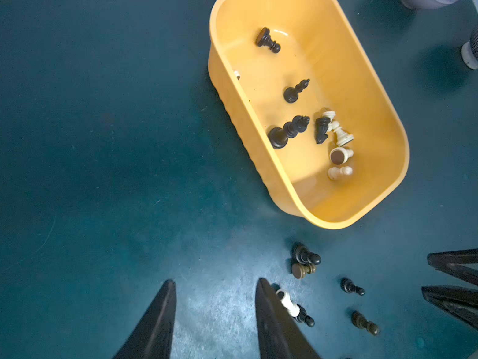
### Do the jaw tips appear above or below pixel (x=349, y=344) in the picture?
Above.

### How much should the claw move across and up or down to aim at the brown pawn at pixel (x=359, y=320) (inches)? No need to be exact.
7 in to the right / 7 in down.

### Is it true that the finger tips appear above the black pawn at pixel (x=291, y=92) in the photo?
No.

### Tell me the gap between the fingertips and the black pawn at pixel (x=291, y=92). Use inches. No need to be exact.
10 in.

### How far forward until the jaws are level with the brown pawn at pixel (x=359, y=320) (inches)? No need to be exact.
3 in.

